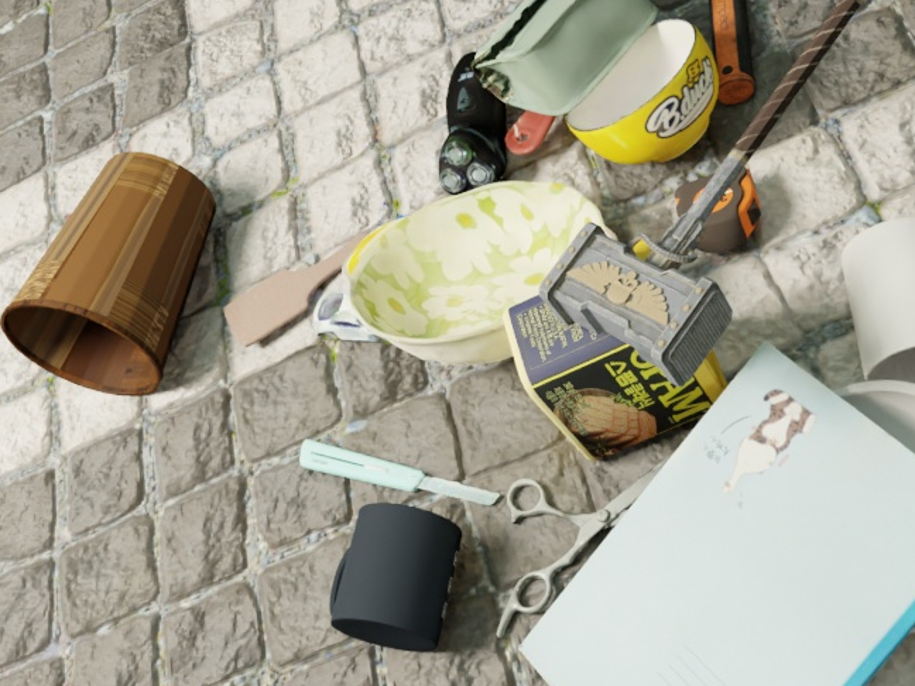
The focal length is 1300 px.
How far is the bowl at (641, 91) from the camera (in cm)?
96.7
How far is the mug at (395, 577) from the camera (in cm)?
86.2
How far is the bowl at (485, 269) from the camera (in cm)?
93.2
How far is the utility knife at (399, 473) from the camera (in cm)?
92.8
